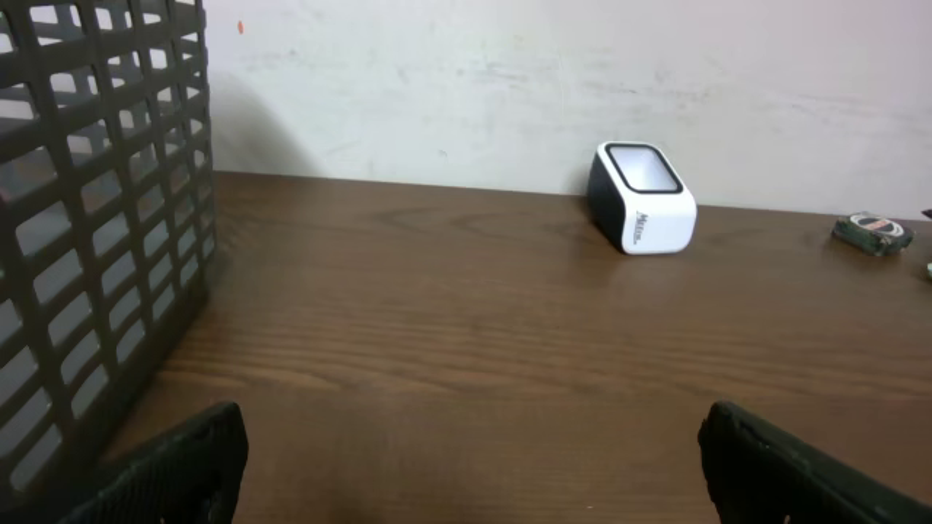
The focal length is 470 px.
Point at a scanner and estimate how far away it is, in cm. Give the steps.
Position in the image: (642, 197)
Opposite edges: (586, 197), (693, 197)
Apparent size = 693 - 586 = 107 px
Physical size ≈ 11.9 cm
Distance from the camera = focal length · physical size / apparent size = 470 · 11.9 / 107 = 52.3 cm
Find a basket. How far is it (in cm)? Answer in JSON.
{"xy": [88, 232], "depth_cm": 21.2}
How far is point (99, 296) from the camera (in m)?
0.23
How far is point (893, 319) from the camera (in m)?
0.46
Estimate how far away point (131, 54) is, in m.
0.25
